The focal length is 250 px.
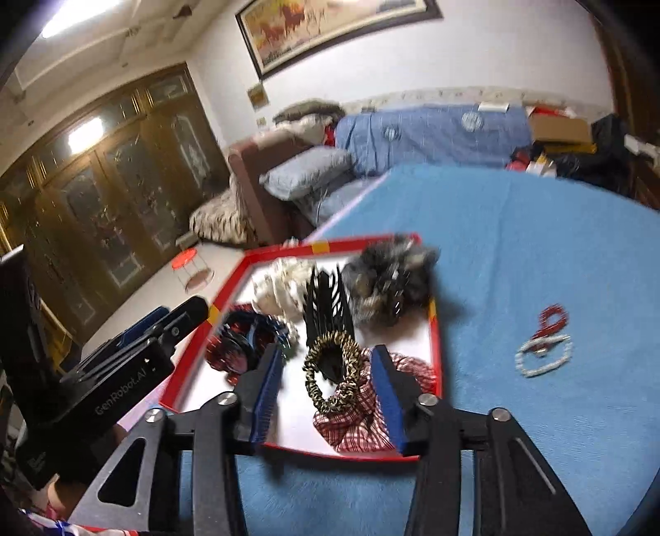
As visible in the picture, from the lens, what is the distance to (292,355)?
22.8 cm

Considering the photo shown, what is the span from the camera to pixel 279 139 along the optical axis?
1.579m

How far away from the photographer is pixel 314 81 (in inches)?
67.58

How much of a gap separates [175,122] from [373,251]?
3.718 meters

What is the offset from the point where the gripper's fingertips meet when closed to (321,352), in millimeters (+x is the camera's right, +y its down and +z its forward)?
(-4, 15, 55)

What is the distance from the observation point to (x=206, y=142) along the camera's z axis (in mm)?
2912

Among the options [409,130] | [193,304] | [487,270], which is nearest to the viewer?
[193,304]

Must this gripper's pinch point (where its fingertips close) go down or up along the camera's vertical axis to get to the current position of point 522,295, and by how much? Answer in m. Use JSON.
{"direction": "up", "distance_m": 0.025}

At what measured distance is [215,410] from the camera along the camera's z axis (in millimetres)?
68

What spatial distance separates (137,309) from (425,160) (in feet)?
9.915

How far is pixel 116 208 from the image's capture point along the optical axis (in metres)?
2.213

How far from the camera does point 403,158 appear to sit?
4.789ft

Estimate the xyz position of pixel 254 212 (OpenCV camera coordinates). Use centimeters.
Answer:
(-52.6, -52.6, 177.2)

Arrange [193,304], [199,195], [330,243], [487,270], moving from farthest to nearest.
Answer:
1. [199,195]
2. [330,243]
3. [487,270]
4. [193,304]

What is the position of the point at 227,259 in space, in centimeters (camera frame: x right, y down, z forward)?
(-96.0, -23.0, 233.5)

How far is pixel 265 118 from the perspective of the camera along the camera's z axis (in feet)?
7.742

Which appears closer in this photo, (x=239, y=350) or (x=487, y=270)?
(x=239, y=350)

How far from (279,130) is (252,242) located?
961 millimetres

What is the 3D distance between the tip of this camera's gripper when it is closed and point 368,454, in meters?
0.078

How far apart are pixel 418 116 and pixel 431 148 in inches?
10.01

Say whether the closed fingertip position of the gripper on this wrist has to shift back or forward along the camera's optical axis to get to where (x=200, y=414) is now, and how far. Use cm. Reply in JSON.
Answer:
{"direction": "back", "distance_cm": 6.4}

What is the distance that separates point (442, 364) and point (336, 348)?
0.294 feet

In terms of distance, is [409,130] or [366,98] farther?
[366,98]

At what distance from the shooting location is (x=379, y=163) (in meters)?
1.582

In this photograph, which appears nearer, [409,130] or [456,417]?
[456,417]

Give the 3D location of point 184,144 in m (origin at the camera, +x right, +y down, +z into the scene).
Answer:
(-1.935, -1.908, 2.677)

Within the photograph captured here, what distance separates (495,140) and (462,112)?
0.283 meters
